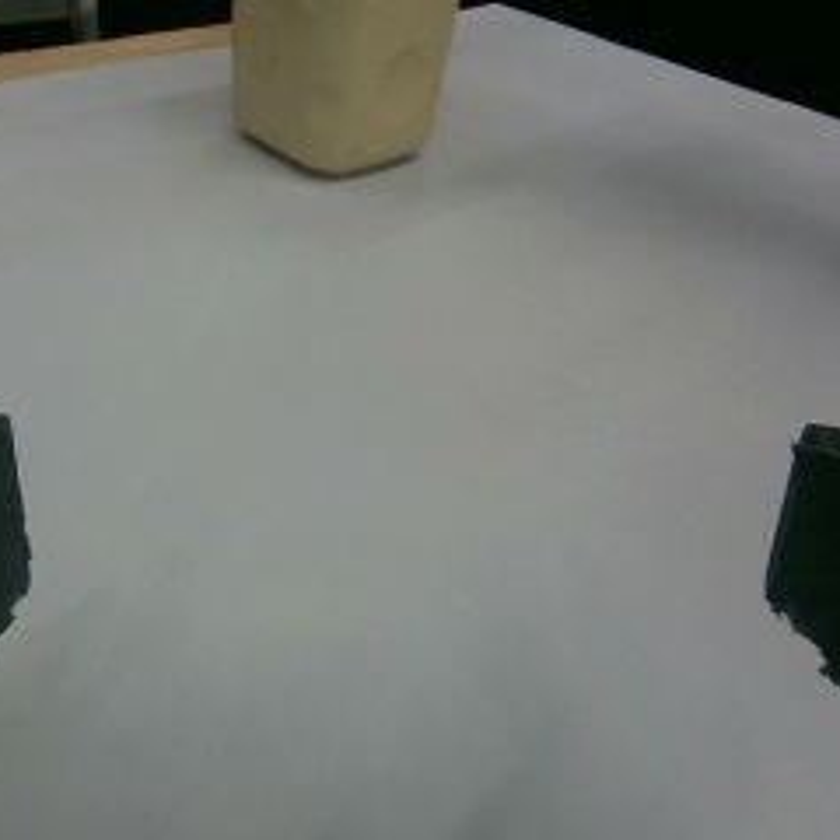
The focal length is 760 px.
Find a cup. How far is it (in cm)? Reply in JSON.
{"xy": [344, 82], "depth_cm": 32.4}
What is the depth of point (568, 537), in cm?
20.9
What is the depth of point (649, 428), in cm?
24.8
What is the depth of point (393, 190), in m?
0.358
